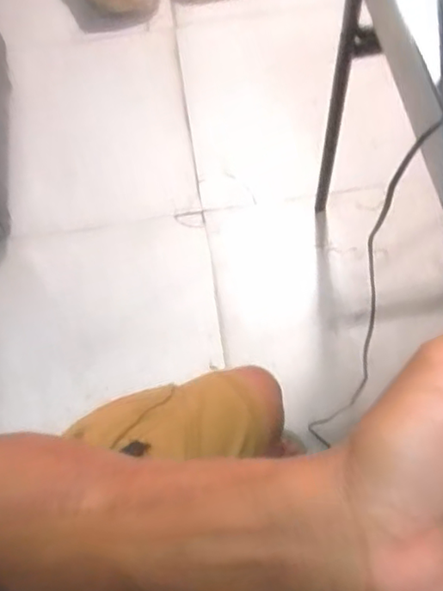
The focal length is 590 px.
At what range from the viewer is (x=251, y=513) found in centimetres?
20.7

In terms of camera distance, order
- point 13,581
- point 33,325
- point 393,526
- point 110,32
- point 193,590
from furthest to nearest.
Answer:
point 110,32
point 33,325
point 13,581
point 193,590
point 393,526

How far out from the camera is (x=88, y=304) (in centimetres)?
130.1

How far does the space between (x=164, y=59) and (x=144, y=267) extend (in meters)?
0.63

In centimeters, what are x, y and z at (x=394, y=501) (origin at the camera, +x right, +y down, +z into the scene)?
(5.5, 6.6, 18.1)

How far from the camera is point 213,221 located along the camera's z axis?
1.28 m

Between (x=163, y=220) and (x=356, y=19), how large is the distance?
0.57 m

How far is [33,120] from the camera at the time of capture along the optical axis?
172.1cm

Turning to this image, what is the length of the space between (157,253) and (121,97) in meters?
0.55

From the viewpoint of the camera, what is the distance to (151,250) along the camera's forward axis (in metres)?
1.28

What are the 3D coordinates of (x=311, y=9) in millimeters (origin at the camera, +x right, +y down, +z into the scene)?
(217, -671, 1479)

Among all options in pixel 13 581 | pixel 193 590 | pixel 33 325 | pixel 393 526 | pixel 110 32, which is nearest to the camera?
pixel 393 526

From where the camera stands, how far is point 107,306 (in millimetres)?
1285

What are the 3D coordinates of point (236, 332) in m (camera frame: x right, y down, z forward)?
(0.032, 0.083, 1.246)

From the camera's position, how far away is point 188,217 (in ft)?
4.23

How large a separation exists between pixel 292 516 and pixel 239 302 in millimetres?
1055

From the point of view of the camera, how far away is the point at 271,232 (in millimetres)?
1257

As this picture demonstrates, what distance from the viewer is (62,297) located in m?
1.32

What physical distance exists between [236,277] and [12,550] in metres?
1.01

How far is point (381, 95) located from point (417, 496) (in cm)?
110.5

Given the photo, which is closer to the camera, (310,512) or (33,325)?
(310,512)

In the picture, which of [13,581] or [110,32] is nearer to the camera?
[13,581]

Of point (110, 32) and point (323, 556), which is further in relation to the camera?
point (110, 32)
